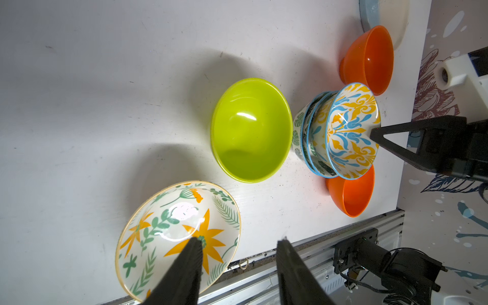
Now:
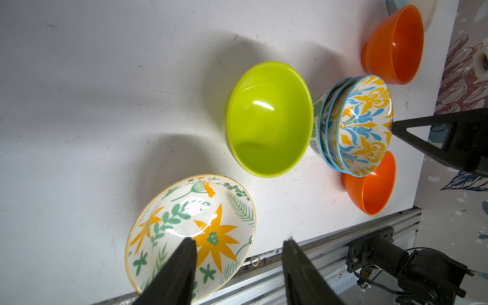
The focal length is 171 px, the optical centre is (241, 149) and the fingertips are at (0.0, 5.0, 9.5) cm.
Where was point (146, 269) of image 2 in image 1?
[135, 271]
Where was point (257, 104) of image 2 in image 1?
[240, 115]
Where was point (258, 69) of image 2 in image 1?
[241, 84]
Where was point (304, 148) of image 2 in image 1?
[285, 155]
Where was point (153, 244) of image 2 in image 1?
[142, 248]
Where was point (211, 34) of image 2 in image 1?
[198, 52]
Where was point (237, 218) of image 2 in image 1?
[224, 222]
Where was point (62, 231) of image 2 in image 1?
[55, 238]
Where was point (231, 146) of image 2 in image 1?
[216, 154]
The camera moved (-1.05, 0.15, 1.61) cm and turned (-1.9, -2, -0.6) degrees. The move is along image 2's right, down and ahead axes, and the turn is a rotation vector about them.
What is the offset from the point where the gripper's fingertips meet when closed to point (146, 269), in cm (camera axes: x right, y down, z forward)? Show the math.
In image 1: (135, 271)
Lens distortion: small
Without the rotation = (135, 271) rotated by (1.9, 2, 0.6) degrees = (144, 259)
Shift in y = 259 - 269 = -10 px
Pixels from centre = 259 - 149 = 110 px
Depth = (focal length * move down - pixels from centre * move ahead) / shift = (171 * 0.15 - 110 * 1.61) / (-10) = (25.65 - 177.1) / (-10) = -151.45 / (-10) = 15.1 cm
Right of the camera ~ -8.4 cm
Down from the camera ~ 9.9 cm
Offset = (right, down, depth) - fingertips = (-8.4, 9.9, 15.1) - (0.0, 5.0, 9.5) = (-8.4, 4.9, 5.6) cm
Is that point where the fingertips would close? no
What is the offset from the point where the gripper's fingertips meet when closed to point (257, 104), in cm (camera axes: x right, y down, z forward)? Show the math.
In image 1: (240, 115)
Lens distortion: small, but non-square pixels can throw off triangulation
Depth ~ 21.3 cm
Right of the camera ~ 1.9 cm
Down from the camera ~ -5.3 cm
Offset = (right, down, depth) - fingertips = (1.9, -5.3, 21.3) - (0.0, 5.0, 9.5) = (1.9, -10.3, 11.8) cm
Is that point where the fingertips would close? no
